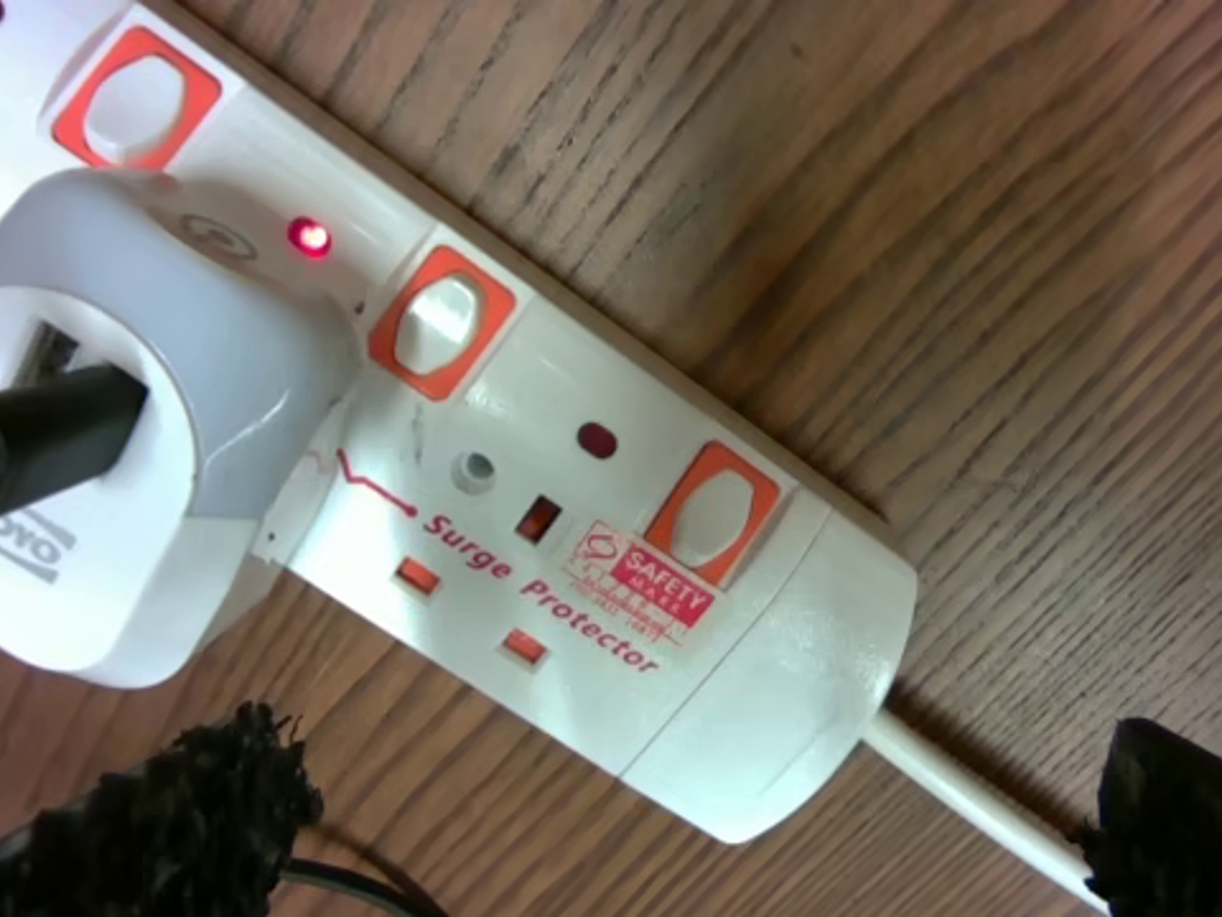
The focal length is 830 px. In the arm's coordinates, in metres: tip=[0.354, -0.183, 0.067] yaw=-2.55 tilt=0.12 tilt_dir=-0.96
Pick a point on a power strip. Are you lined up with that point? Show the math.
Power strip: pixel (586, 538)
Spot straight below the gripper: (707, 575)
Error right in the image ≈ -0.020 m
Error up in the image ≈ 0.006 m
Image right, in the arm's axes = (cos(yaw), sin(yaw)) = (cos(-2.55), sin(-2.55)) = (-0.830, -0.558)
Image up, in the arm's axes = (-sin(yaw), cos(yaw)) = (0.558, -0.830)
Move = error right × image right + error up × image up = -0.020 × (-0.830, -0.558) + 0.006 × (0.558, -0.830) = (0.020, 0.006) m
Target = tip + move = (0.354, -0.183) + (0.020, 0.006) = (0.374, -0.177) m
Length of the move = √(0.020² + 0.006²) = 0.021 m
Lined up (within 0.02 m)? 0.021 ≥ 0.02, so no
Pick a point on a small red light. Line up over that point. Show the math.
Small red light: pixel (309, 233)
Spot straight below the gripper: (707, 575)
Error right in the image ≈ -0.062 m
Error up in the image ≈ 0.056 m
Image right, in the arm's axes = (cos(yaw), sin(yaw)) = (cos(-2.55), sin(-2.55)) = (-0.830, -0.558)
Image up, in the arm's axes = (-sin(yaw), cos(yaw)) = (0.558, -0.830)
Move = error right × image right + error up × image up = -0.062 × (-0.830, -0.558) + 0.056 × (0.558, -0.830) = (0.083, -0.012) m
Target = tip + move = (0.354, -0.183) + (0.083, -0.012) = (0.437, -0.195) m
Length of the move = √(0.083² + (-0.012)²) = 0.084 m
Lined up to begin with (within 0.02 m)? 0.084 ≥ 0.02, so no
